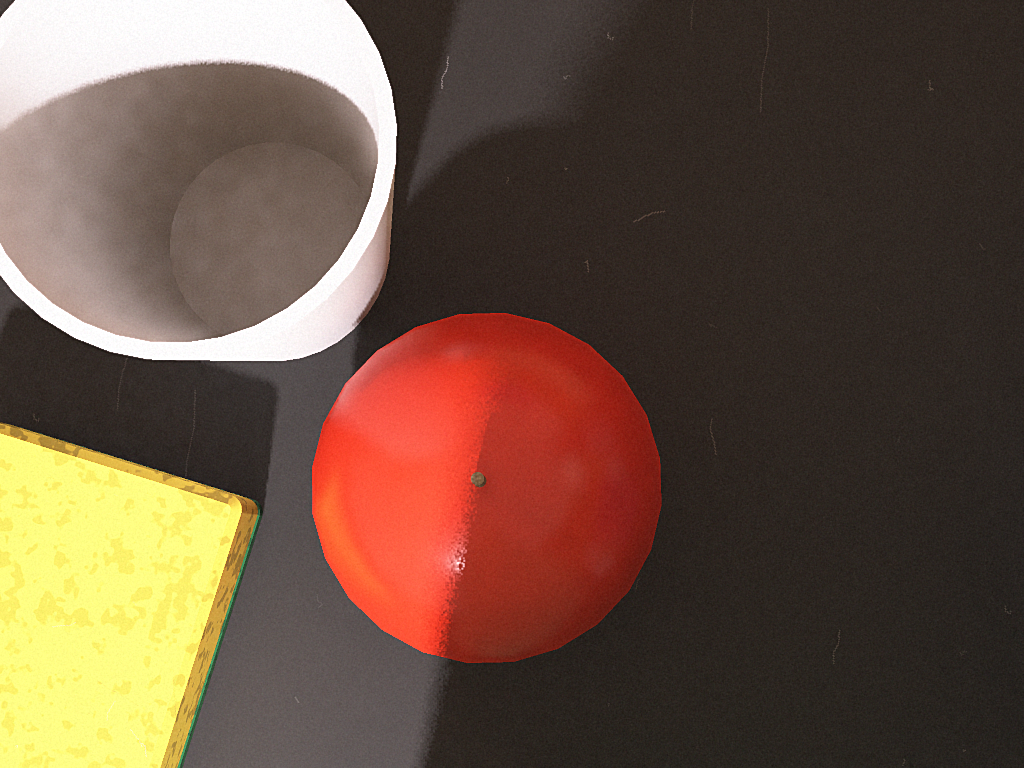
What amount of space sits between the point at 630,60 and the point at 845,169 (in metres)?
0.056

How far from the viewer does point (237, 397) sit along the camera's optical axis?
1.426 feet

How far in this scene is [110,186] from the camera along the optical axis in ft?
1.291

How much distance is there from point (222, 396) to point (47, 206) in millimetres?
87

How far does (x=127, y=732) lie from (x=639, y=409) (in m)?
0.128

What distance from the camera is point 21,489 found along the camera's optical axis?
1.320 feet

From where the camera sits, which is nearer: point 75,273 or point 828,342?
point 75,273

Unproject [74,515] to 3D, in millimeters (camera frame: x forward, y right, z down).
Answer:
(402, -94, 28)

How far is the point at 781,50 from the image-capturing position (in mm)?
439

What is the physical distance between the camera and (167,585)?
0.400 m

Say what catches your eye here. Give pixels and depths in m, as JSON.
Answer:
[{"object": "cup", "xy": [195, 173], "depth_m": 0.434}]

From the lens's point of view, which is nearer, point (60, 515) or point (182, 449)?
point (60, 515)

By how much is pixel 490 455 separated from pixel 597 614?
0.145ft

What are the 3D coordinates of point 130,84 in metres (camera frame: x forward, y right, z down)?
(0.378, -0.077, -0.060)

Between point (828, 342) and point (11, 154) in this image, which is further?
point (828, 342)

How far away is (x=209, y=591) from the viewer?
0.400 meters

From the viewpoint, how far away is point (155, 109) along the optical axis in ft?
1.293

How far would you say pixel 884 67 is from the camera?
43.8 centimetres
